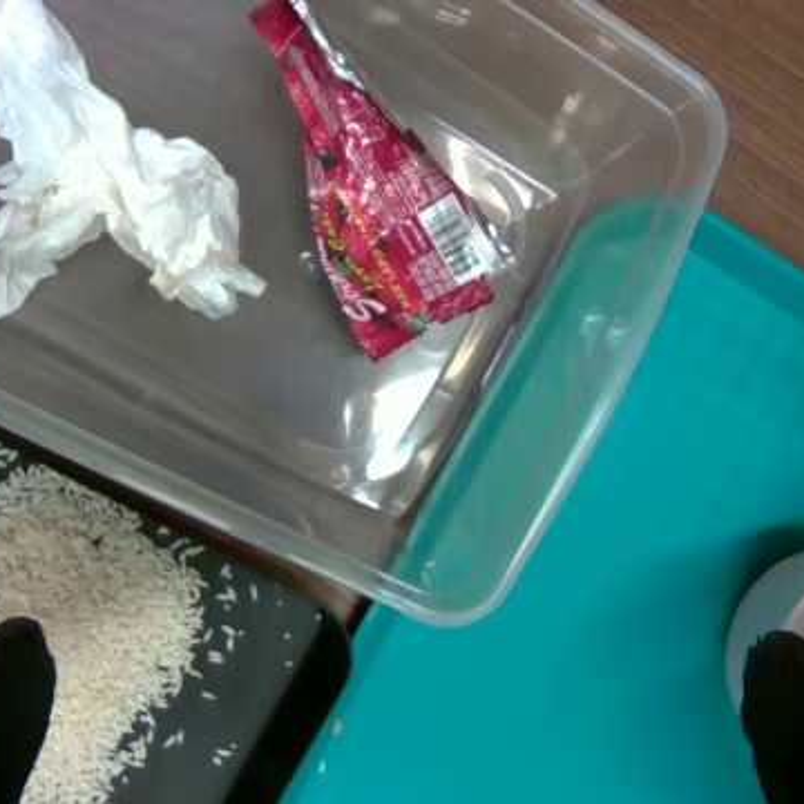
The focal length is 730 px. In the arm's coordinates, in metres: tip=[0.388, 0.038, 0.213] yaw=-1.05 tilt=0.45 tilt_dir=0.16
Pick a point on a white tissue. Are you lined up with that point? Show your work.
White tissue: pixel (94, 179)
Where the gripper would land: (311, 463)
Error right in the picture ≈ -0.076 m
Error up in the picture ≈ 0.102 m
Picture right, in the arm's axes = (cos(yaw), sin(yaw)) = (cos(-1.05), sin(-1.05)) = (0.498, -0.867)
Picture up, in the arm's axes = (-sin(yaw), cos(yaw)) = (0.867, 0.498)
Move = error right * picture right + error up * picture up = -0.076 * (0.498, -0.867) + 0.102 * (0.867, 0.498) = (0.051, 0.117) m
New position = tip + move = (0.388, 0.038) + (0.051, 0.117) = (0.439, 0.155) m
Length of the move = sqrt(0.051^2 + 0.117^2) = 0.128 m
Lined up (within 0.02 m)? 0.128 >= 0.02, so no
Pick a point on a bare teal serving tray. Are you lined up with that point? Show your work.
Bare teal serving tray: pixel (798, 438)
Where the gripper would land: (311, 463)
Error right in the picture ≈ 0.233 m
Error up in the picture ≈ 0.010 m
Picture right, in the arm's axes = (cos(yaw), sin(yaw)) = (cos(-1.05), sin(-1.05)) = (0.498, -0.867)
Picture up, in the arm's axes = (-sin(yaw), cos(yaw)) = (0.867, 0.498)
Move = error right * picture right + error up * picture up = 0.233 * (0.498, -0.867) + 0.010 * (0.867, 0.498) = (0.125, -0.197) m
New position = tip + move = (0.388, 0.038) + (0.125, -0.197) = (0.513, -0.159) m
Length of the move = sqrt(0.125^2 + (-0.197)^2) = 0.233 m
Lined up (within 0.02 m)? 0.233 >= 0.02, so no
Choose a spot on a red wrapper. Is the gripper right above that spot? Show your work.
Red wrapper: pixel (407, 253)
Where the gripper would land: (311, 463)
Error right in the picture ≈ 0.035 m
Error up in the picture ≈ 0.086 m
Picture right, in the arm's axes = (cos(yaw), sin(yaw)) = (cos(-1.05), sin(-1.05)) = (0.498, -0.867)
Picture up, in the arm's axes = (-sin(yaw), cos(yaw)) = (0.867, 0.498)
Move = error right * picture right + error up * picture up = 0.035 * (0.498, -0.867) + 0.086 * (0.867, 0.498) = (0.092, 0.012) m
New position = tip + move = (0.388, 0.038) + (0.092, 0.012) = (0.480, 0.050) m
Length of the move = sqrt(0.092^2 + 0.012^2) = 0.093 m
Lined up (within 0.02 m)? 0.093 >= 0.02, so no
